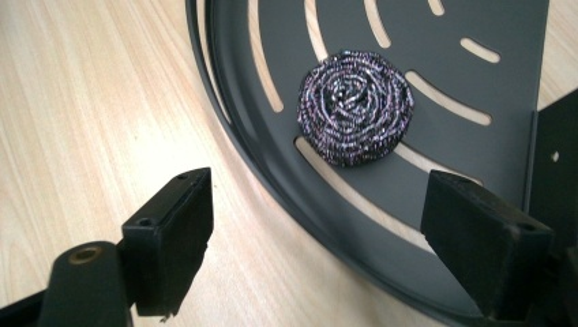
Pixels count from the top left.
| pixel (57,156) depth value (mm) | 203 |
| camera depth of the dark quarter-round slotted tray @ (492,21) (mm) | 181 |
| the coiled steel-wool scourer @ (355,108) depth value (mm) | 141 |
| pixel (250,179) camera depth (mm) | 182 |
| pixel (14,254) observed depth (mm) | 191 |
